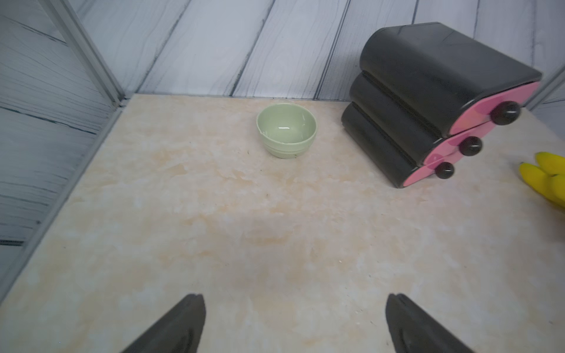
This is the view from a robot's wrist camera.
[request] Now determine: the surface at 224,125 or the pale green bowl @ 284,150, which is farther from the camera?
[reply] the surface at 224,125
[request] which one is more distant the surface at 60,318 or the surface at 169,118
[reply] Probably the surface at 169,118.
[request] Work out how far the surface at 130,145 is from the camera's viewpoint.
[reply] 36.7 cm or so.
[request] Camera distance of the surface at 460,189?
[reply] That's 38.1 cm.
